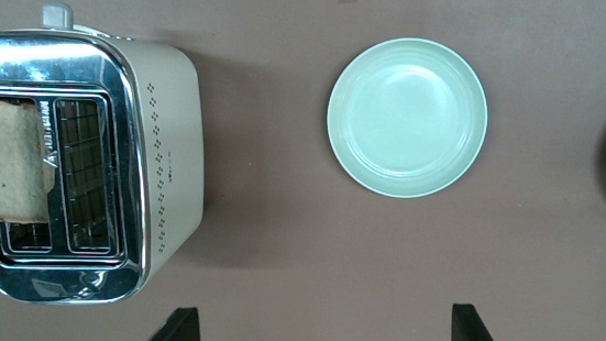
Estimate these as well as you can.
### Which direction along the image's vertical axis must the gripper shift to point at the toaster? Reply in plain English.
The gripper, to aim squarely at the toaster, must move in the image up.

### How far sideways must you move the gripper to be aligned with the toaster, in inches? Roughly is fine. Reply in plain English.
In the left-right direction, the toaster is displaced from the claw by 8 inches left.

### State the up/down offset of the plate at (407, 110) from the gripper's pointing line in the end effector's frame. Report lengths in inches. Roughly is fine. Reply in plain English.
In the tool frame, the plate at (407, 110)'s up/down displacement from the approach line is 3 inches up.

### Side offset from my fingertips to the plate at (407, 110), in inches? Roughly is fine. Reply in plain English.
With respect to the gripper tips, the lateral displacement of the plate at (407, 110) is 3 inches right.

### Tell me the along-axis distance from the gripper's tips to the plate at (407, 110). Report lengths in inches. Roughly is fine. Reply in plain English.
Along where the gripper points, the separation between its tips and the plate at (407, 110) is 15 inches.

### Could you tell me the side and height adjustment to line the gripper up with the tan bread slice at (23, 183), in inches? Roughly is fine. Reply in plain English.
In the plane at right angles to the fingers, the tool must move to align with the tan bread slice at (23, 183) by 11 inches left and 1 inch up.

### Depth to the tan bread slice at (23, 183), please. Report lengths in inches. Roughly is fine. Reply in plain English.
From where the picture was taken, the tan bread slice at (23, 183) is about 14 inches away.

